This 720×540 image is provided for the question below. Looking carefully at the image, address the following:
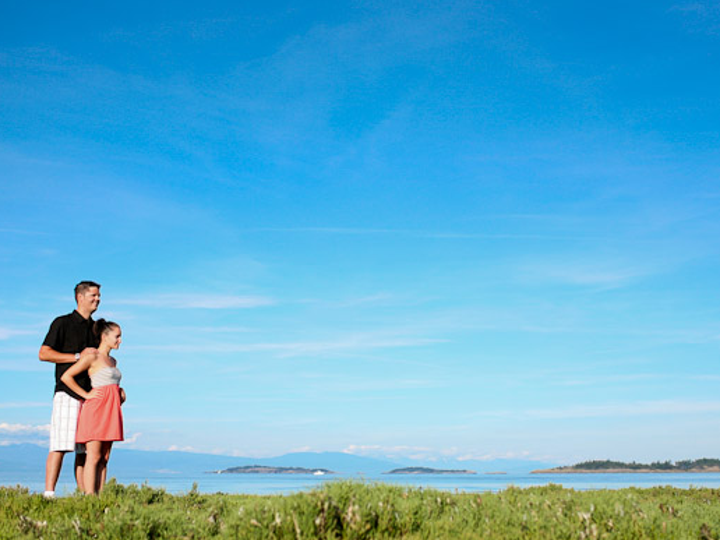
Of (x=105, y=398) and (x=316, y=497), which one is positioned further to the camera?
(x=105, y=398)

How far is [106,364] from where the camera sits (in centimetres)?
1176

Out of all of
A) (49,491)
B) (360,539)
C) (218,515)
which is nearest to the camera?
(360,539)

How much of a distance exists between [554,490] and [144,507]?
686 cm

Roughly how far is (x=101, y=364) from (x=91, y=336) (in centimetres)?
83

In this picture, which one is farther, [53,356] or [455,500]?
[53,356]

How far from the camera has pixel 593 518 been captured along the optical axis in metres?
8.43

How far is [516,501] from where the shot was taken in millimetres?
9866

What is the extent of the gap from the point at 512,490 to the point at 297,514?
4.54m

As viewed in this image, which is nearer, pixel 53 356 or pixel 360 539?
pixel 360 539

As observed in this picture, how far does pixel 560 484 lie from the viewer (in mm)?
13032

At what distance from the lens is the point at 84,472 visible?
37.5 feet

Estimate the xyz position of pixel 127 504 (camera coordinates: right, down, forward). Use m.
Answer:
(-3.06, 3.11, 9.25)

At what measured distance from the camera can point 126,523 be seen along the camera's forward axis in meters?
8.12

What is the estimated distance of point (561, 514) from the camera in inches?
337

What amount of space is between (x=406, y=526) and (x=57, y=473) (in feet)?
21.7

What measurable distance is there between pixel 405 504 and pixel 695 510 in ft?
13.8

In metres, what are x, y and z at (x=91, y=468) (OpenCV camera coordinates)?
(-4.29, 3.19, 11.24)

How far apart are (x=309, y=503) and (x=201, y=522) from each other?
4.55 feet

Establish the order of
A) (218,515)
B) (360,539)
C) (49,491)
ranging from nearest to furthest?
(360,539) < (218,515) < (49,491)

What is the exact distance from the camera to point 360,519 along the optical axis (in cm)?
770

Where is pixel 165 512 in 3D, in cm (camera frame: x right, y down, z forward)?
(-248, 311, 890)

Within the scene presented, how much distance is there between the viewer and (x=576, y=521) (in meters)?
8.28
